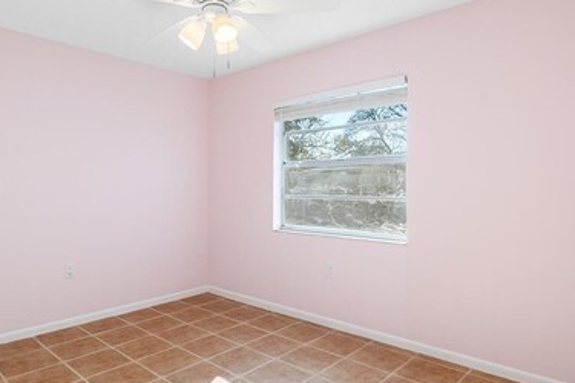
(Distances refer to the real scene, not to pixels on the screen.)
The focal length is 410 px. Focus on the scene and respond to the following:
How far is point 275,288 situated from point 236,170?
1.29 metres

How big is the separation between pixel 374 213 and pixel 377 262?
0.44 m

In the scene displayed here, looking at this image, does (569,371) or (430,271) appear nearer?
(569,371)

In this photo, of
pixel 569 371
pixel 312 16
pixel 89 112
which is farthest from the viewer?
pixel 89 112

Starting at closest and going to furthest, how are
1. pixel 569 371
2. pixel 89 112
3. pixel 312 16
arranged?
pixel 569 371 < pixel 312 16 < pixel 89 112

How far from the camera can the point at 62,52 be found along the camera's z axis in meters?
3.38

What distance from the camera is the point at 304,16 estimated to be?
9.78 ft

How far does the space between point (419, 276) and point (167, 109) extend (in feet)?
9.50

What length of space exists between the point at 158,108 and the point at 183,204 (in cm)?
105

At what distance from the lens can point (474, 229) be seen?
112 inches

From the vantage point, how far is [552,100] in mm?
2541

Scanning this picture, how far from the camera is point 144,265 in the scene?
405 centimetres

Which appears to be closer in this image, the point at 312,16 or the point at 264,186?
the point at 312,16

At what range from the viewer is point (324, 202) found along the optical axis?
3894mm

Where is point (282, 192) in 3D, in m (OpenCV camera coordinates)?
(-0.06, 0.01, 4.17)

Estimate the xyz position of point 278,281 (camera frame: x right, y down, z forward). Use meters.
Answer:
(-0.10, 0.87, 4.01)

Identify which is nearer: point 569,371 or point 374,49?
point 569,371

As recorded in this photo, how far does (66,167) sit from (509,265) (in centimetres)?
344

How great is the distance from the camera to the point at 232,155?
4421mm

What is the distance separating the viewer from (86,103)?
3.56 meters

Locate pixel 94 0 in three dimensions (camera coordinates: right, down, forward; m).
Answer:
(-1.29, -1.27, 2.65)

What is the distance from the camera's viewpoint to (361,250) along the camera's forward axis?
342 cm

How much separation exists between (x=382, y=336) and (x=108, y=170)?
9.12 ft
